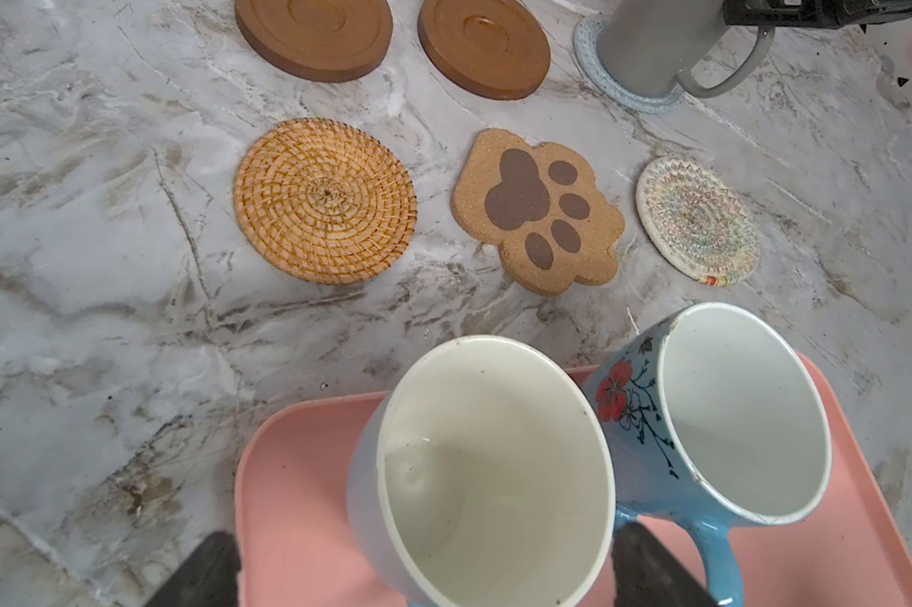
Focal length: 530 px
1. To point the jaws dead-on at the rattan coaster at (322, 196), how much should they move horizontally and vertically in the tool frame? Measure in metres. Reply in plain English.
You'd move 0.059m to the left and 0.023m down.
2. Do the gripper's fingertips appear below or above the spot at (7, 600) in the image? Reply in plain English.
In the image, the gripper's fingertips are above the spot at (7, 600).
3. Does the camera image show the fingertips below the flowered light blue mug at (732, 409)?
Yes.
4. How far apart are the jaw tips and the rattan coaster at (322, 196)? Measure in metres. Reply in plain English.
That's about 0.236m.
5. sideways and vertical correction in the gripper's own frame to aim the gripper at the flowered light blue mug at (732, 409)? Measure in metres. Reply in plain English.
Shift 0.143m to the right and 0.082m down.
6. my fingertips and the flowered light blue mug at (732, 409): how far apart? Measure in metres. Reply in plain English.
It measures 0.207m.
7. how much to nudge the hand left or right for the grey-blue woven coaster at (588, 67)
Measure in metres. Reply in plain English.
I'd say 0.138m to the right.
